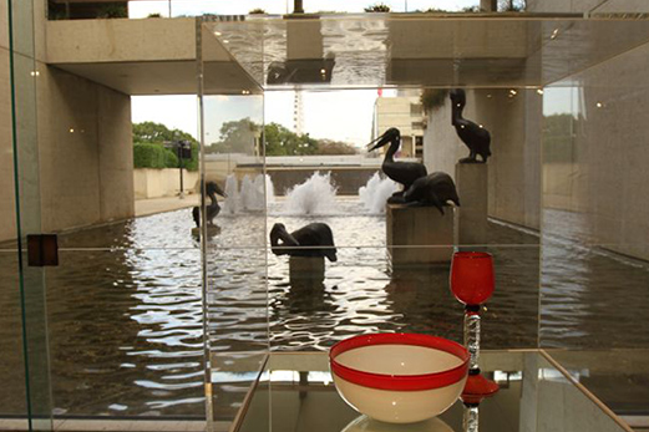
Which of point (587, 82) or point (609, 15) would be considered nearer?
point (609, 15)

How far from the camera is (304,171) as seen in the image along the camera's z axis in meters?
4.27

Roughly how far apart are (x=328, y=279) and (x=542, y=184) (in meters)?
2.29

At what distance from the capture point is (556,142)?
231 cm

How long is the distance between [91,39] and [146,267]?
314cm

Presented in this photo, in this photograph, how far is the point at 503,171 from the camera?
5.01 metres

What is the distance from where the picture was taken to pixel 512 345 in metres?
2.65

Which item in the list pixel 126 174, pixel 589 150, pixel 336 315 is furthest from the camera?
pixel 126 174

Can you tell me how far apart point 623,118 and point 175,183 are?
146 inches

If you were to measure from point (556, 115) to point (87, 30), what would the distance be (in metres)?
5.95

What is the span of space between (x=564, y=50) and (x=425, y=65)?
32 centimetres

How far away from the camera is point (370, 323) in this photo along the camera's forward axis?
9.82ft

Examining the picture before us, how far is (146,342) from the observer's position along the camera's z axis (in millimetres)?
2831

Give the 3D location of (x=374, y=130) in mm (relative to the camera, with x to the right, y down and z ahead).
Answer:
(391, -667, 4274)

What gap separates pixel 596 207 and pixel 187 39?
596 cm

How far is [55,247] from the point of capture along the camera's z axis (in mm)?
1730

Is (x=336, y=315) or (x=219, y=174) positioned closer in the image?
(x=219, y=174)

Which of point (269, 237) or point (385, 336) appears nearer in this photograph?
point (385, 336)

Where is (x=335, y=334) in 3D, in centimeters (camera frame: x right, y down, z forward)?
(6, 61, 280)

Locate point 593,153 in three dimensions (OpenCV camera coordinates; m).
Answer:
(1.05, -0.24, 2.12)

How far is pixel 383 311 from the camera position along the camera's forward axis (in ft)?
10.6

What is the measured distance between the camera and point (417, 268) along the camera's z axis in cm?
451

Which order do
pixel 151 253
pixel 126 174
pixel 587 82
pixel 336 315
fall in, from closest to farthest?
pixel 587 82 < pixel 336 315 < pixel 151 253 < pixel 126 174
